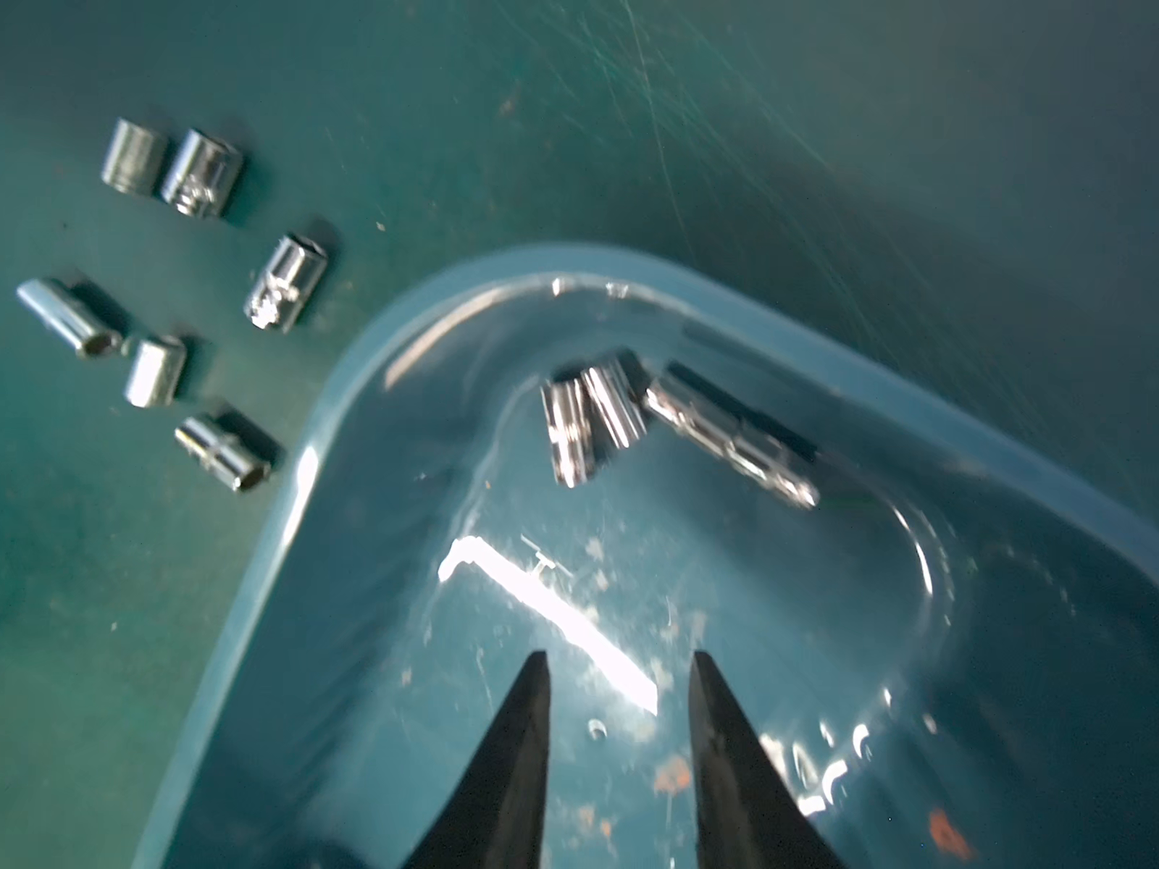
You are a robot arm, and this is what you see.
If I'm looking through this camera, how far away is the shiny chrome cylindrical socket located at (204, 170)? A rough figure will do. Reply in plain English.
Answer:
It's 143 mm away.
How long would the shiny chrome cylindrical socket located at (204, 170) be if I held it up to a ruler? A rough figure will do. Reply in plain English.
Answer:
23 mm, roughly.
